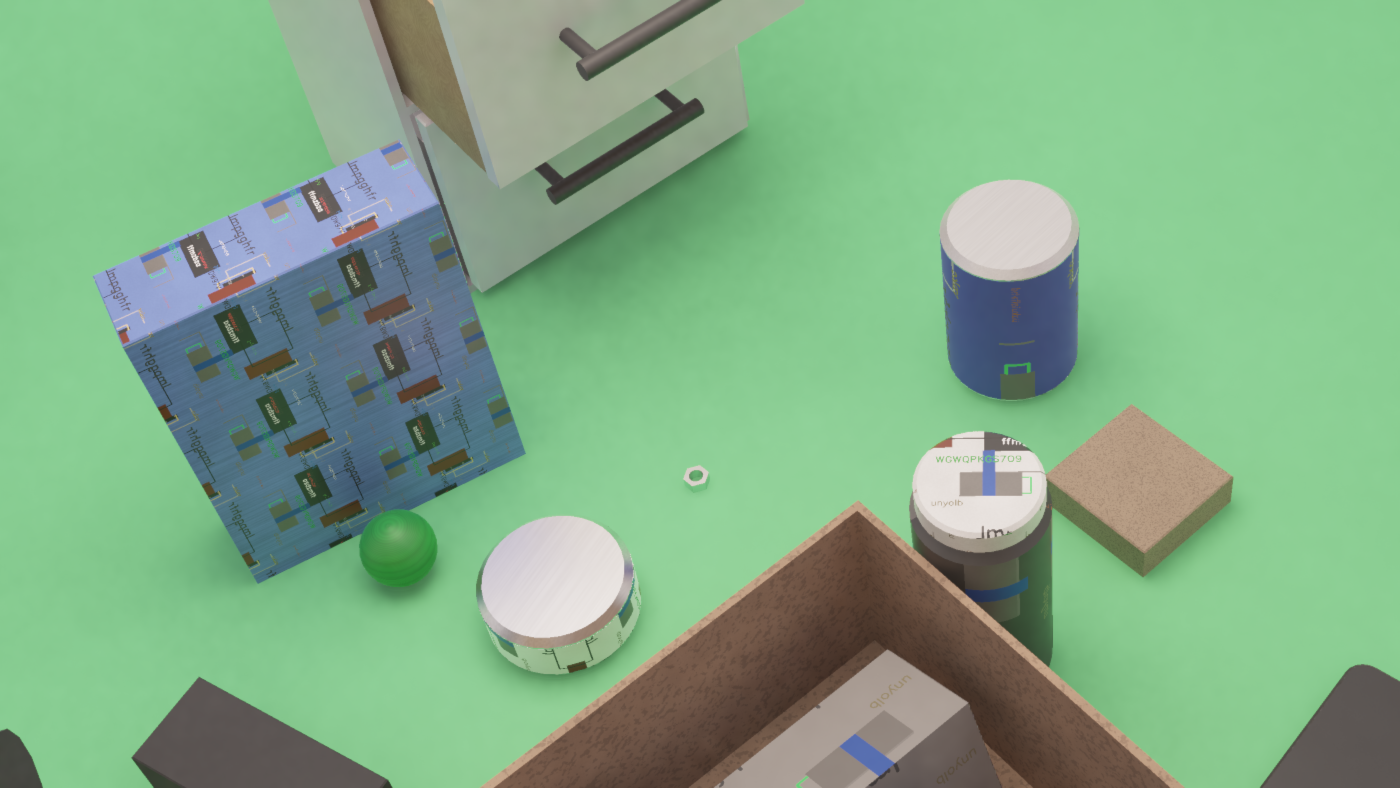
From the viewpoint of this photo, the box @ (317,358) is 1008 millimetres away.
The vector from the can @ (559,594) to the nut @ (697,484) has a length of 113 millimetres.
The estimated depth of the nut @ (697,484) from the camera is 1096 millimetres.
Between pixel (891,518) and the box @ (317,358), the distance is 320 millimetres.
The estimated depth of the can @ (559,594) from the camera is 1028 millimetres.
